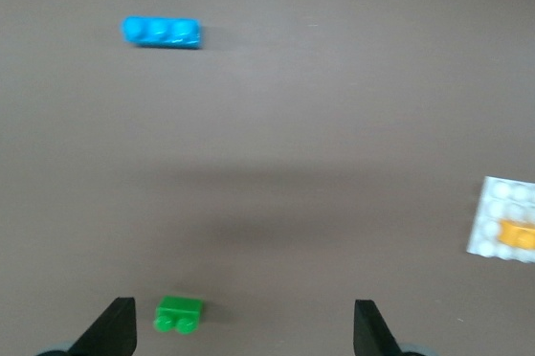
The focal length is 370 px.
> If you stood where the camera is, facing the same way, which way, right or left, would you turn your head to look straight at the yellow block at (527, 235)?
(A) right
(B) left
A
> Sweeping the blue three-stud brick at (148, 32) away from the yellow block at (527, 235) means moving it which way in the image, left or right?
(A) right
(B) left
B
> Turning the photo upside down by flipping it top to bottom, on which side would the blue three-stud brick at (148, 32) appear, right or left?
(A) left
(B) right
A
